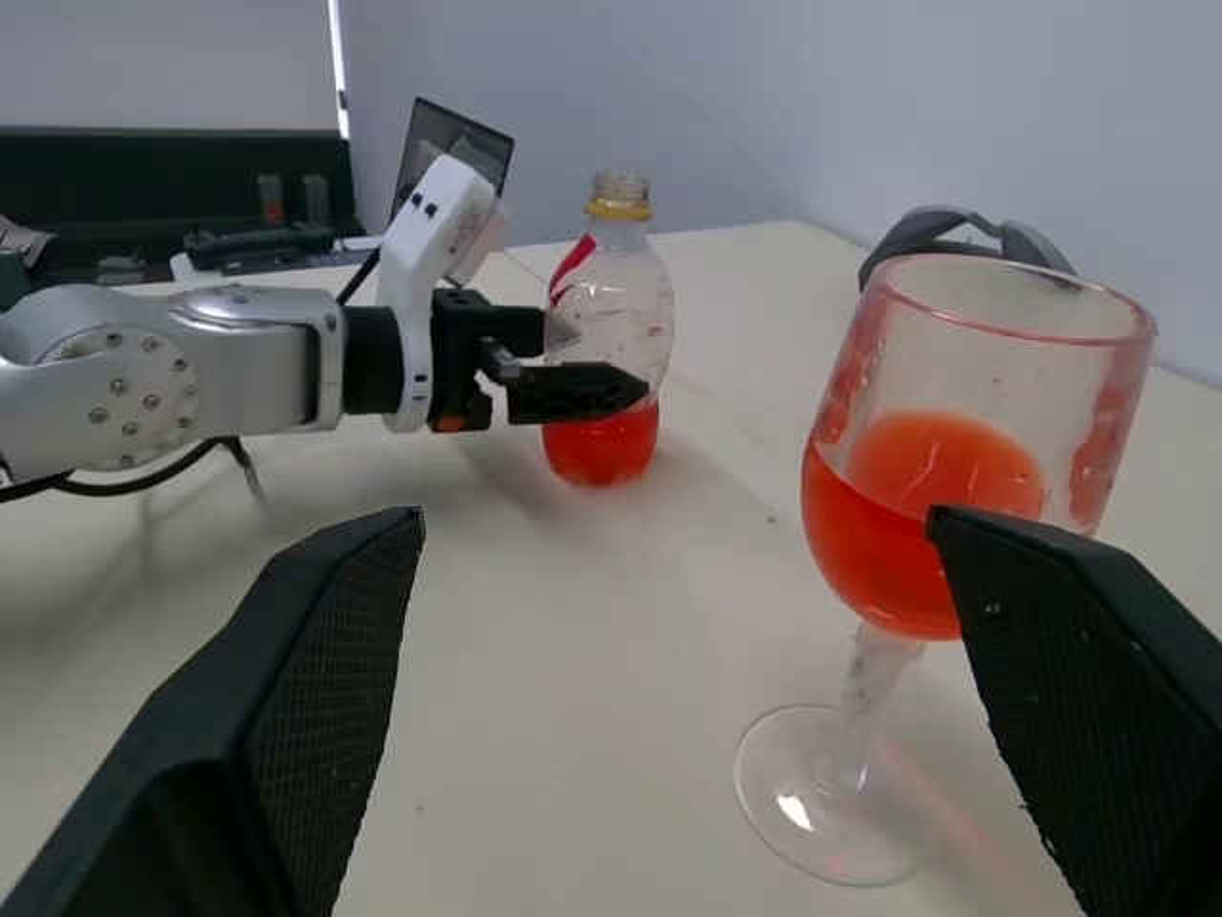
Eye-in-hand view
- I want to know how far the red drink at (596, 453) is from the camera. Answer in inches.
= 15.6
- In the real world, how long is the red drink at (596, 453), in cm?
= 6.0
